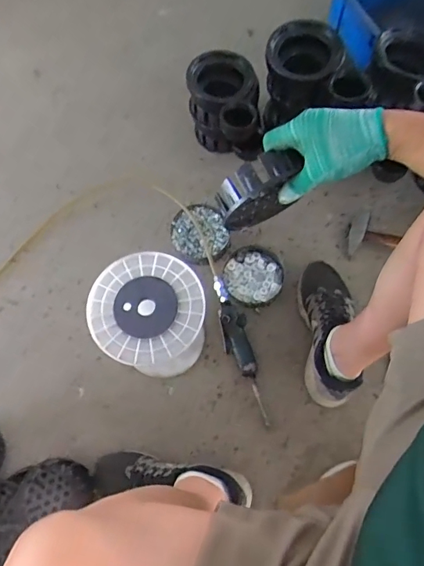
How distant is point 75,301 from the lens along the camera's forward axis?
3.120ft

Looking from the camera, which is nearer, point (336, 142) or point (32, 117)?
point (336, 142)

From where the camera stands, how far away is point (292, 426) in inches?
33.61

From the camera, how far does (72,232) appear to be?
1.010 metres

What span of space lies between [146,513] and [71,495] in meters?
0.430

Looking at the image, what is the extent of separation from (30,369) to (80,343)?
0.391ft

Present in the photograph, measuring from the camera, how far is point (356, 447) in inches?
33.31

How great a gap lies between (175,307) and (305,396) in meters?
0.345

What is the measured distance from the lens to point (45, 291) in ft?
3.149

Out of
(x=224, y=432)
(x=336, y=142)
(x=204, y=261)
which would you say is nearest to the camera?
(x=336, y=142)

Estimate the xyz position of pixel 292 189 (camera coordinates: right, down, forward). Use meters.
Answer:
(0.094, -0.110, 0.511)

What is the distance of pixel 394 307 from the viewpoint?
0.638 meters

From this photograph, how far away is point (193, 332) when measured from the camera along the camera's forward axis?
704mm

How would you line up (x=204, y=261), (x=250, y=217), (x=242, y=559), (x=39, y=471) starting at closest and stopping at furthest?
1. (x=242, y=559)
2. (x=250, y=217)
3. (x=39, y=471)
4. (x=204, y=261)

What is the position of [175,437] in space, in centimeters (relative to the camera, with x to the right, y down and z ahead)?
(-7.2, 30.3, 85.9)

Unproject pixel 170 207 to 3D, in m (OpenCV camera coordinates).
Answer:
(-0.095, -0.173, 1.001)

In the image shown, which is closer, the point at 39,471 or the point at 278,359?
the point at 39,471

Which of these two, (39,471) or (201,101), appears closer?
(39,471)

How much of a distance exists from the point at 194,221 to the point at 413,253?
1.622 ft

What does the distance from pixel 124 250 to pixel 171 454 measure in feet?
1.520

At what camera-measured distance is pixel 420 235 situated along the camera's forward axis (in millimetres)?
572

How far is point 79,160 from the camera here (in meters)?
1.003

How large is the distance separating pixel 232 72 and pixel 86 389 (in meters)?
0.734
